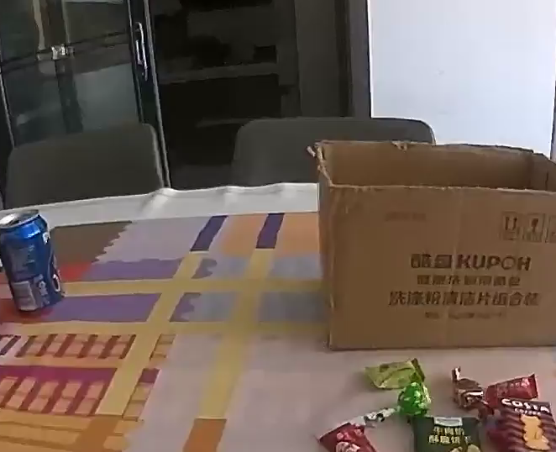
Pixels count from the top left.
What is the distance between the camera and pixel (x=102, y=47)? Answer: ~1748 millimetres
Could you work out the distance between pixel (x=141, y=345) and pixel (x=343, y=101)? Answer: ~1337 millimetres
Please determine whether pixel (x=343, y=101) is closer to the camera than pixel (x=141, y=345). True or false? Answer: False
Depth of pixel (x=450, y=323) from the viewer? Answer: ~415 millimetres
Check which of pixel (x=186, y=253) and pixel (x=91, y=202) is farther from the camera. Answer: Pixel (x=91, y=202)
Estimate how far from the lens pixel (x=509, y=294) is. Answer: ~401 millimetres
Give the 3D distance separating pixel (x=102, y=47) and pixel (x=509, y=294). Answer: ~1736 millimetres
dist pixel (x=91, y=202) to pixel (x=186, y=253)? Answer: ~375 millimetres
